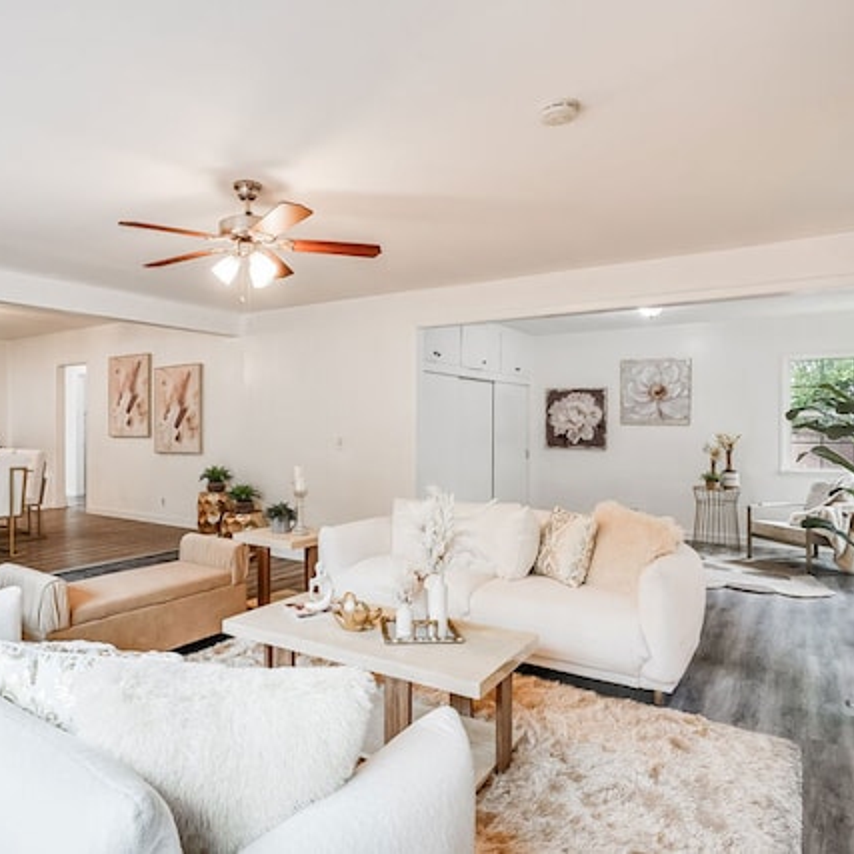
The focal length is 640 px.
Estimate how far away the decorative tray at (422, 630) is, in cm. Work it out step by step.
Edge pixels: (380, 630), (460, 630)
Physical size ≈ 31.2 cm
Size in pixels = 460 - 380 = 80 px
Distance from the camera = focal length * physical size / size in pixels = 640 * 31.2 / 80 = 249.6 cm
